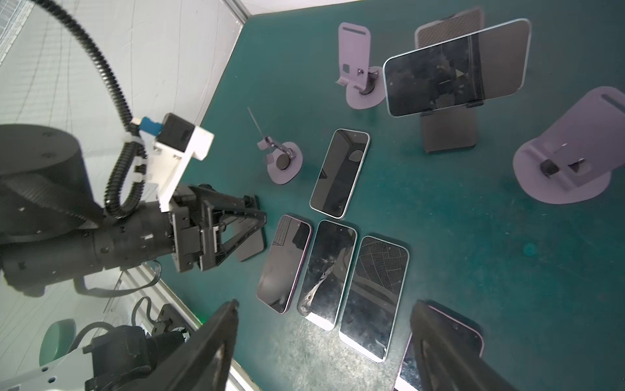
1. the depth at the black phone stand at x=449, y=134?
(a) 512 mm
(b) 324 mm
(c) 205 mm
(b)
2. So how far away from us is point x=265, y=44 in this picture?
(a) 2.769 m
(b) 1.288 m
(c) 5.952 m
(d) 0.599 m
(d)
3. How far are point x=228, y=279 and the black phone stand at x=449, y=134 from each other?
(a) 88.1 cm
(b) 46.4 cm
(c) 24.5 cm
(b)
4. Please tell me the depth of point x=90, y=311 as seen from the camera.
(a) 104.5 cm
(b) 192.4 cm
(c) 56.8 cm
(c)
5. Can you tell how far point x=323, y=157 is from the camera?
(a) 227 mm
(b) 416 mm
(b)
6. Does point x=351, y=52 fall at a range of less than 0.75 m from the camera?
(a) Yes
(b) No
(a)
